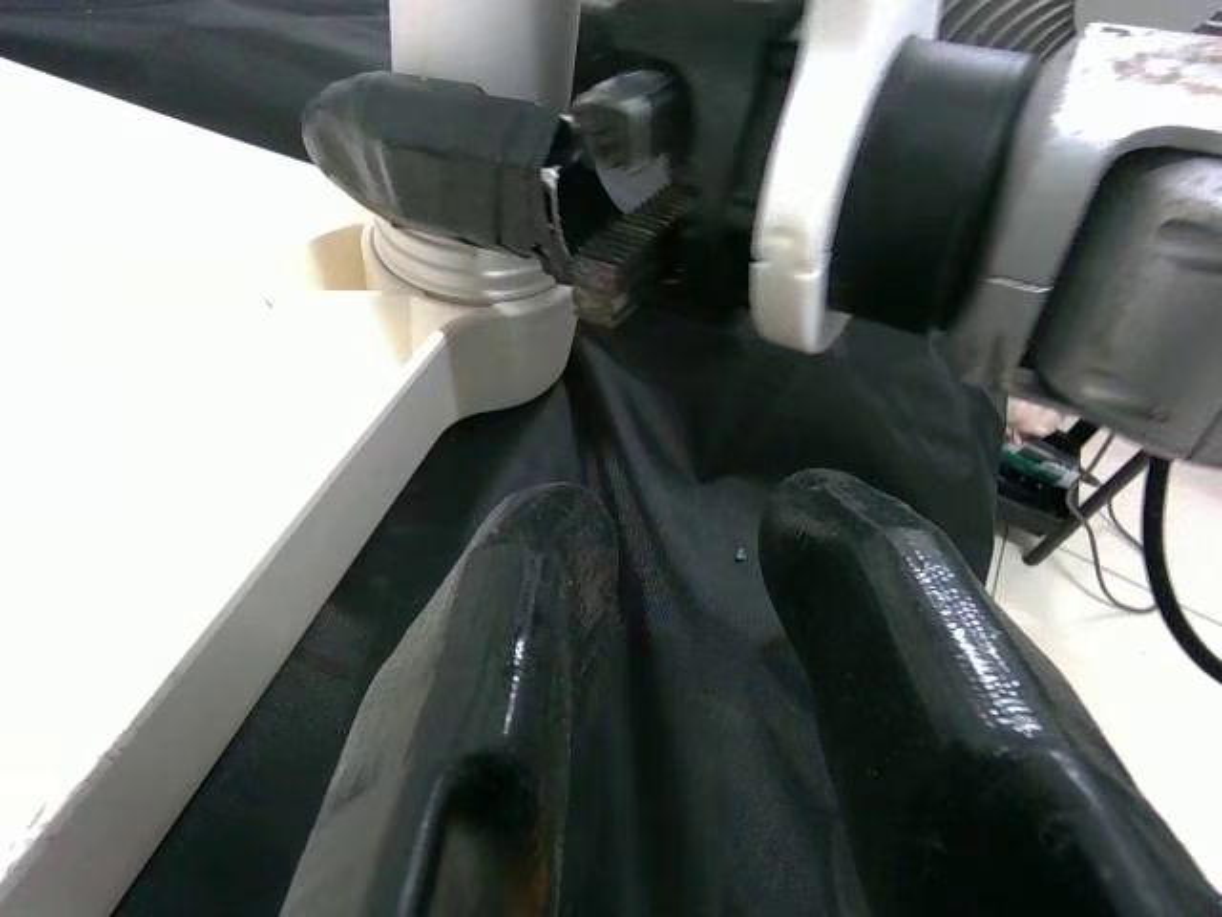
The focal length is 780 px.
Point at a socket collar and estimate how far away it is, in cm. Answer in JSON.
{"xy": [470, 289], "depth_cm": 18.8}
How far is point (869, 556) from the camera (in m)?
0.072
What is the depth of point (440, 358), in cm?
18.8
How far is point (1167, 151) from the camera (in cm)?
9.3
